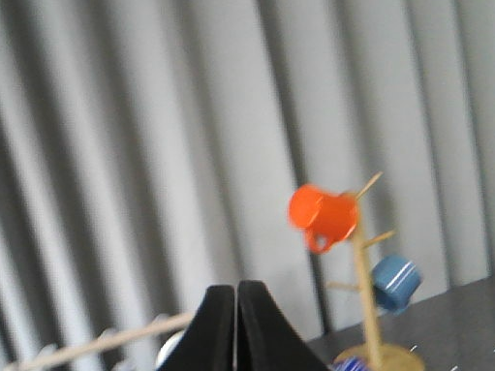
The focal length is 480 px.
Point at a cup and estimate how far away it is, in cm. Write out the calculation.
Position in the image: (327, 216)
Endpoints: (305, 185), (344, 239)
Size in pixels = √((344 − 305)² + (239 − 185)²) = 67 px
True size ≈ 8.6 cm
Depth = focal length × true size ÷ size in pixels = 480 × 8.6 ÷ 67 = 61.6 cm
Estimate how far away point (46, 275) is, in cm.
65.2
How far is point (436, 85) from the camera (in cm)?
86.3
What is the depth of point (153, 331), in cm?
56.4
